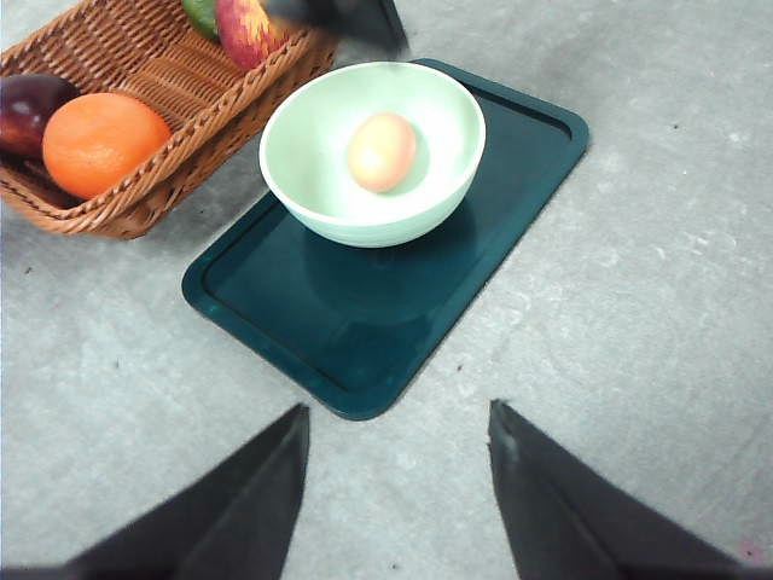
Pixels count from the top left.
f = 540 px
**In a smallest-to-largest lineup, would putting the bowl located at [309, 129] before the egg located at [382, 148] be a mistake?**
yes

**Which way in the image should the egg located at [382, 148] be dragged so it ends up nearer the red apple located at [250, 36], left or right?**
left

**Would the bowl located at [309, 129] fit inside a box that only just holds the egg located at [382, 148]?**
no

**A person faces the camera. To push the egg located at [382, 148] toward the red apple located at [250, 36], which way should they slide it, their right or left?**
right

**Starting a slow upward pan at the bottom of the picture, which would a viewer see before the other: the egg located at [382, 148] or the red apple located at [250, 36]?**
the egg

